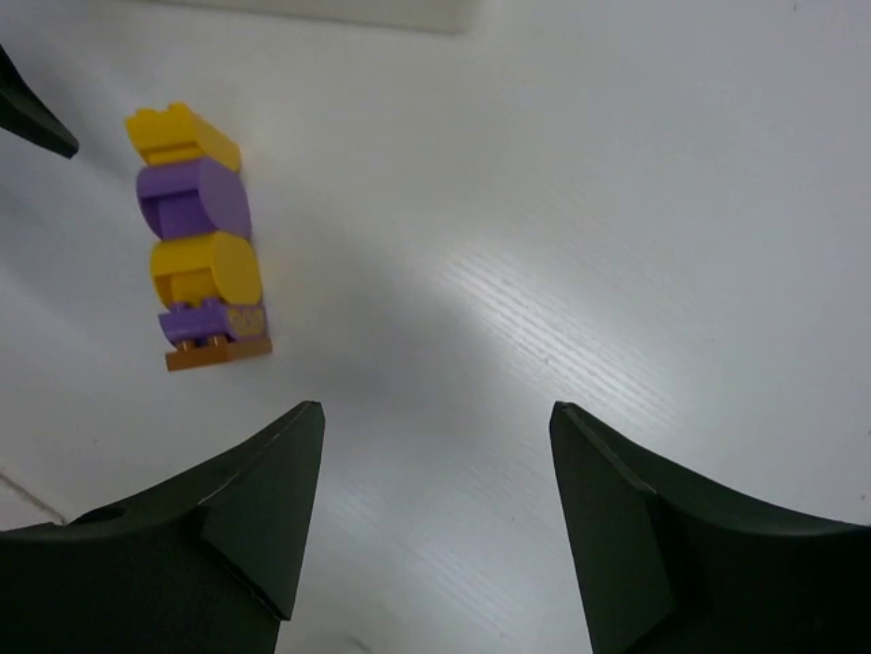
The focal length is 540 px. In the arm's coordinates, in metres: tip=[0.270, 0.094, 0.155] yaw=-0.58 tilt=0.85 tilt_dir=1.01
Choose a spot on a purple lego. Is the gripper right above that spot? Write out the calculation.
Purple lego: pixel (188, 198)
Spot straight below the gripper: (445, 369)
Error right in the image ~ -0.125 m
Error up in the image ~ 0.088 m
Image right, in the arm's axes = (cos(yaw), sin(yaw)) = (cos(-0.58), sin(-0.58)) = (0.836, -0.548)
Image up, in the arm's axes = (-sin(yaw), cos(yaw)) = (0.548, 0.836)
Move = error right * image right + error up * image up = -0.125 * (0.836, -0.548) + 0.088 * (0.548, 0.836) = (-0.056, 0.142) m
Target = tip + move = (0.270, 0.094) + (-0.056, 0.142) = (0.214, 0.236) m
Distance to move = sqrt((-0.056)**2 + 0.142**2) = 0.153 m
Lined up (within 0.02 m)? 0.153 >= 0.02, so no
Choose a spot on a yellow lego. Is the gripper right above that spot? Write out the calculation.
Yellow lego: pixel (173, 135)
Spot straight below the gripper: (445, 369)
Error right in the image ~ -0.131 m
Error up in the image ~ 0.119 m
Image right, in the arm's axes = (cos(yaw), sin(yaw)) = (cos(-0.58), sin(-0.58)) = (0.836, -0.548)
Image up, in the arm's axes = (-sin(yaw), cos(yaw)) = (0.548, 0.836)
Move = error right * image right + error up * image up = -0.131 * (0.836, -0.548) + 0.119 * (0.548, 0.836) = (-0.044, 0.171) m
Target = tip + move = (0.270, 0.094) + (-0.044, 0.171) = (0.226, 0.265) m
Distance to move = sqrt((-0.044)**2 + 0.171**2) = 0.177 m
Lined up (within 0.02 m)? 0.177 >= 0.02, so no
